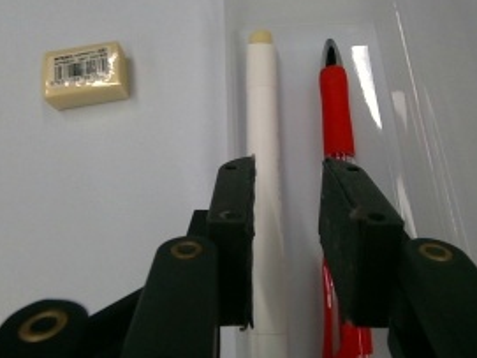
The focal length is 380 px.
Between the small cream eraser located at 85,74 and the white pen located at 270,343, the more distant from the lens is the small cream eraser.
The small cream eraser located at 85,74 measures 3.4 cm across.
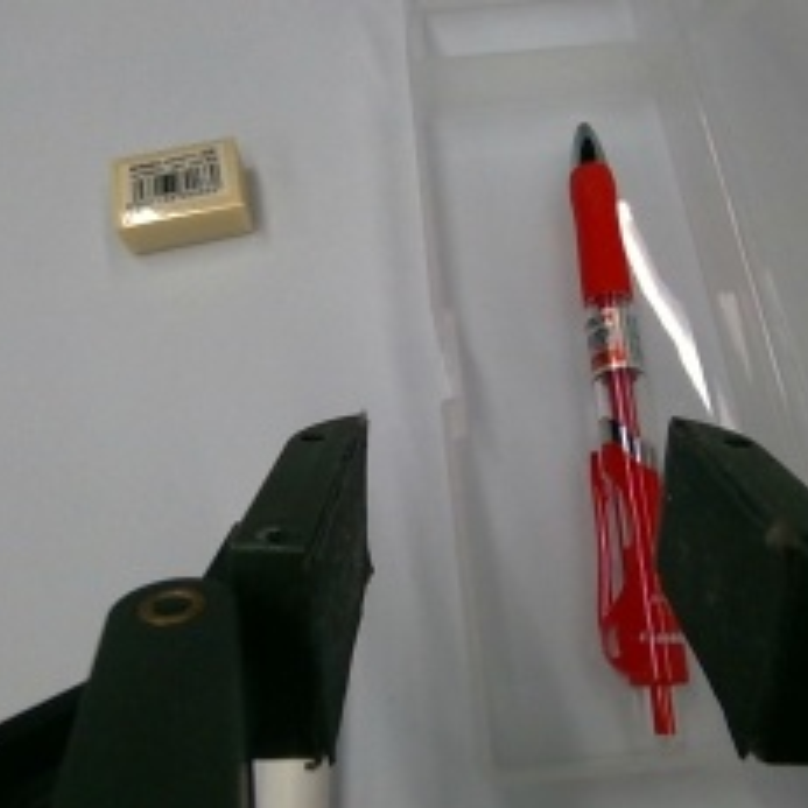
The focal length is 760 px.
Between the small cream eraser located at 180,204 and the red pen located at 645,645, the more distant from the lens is the small cream eraser.
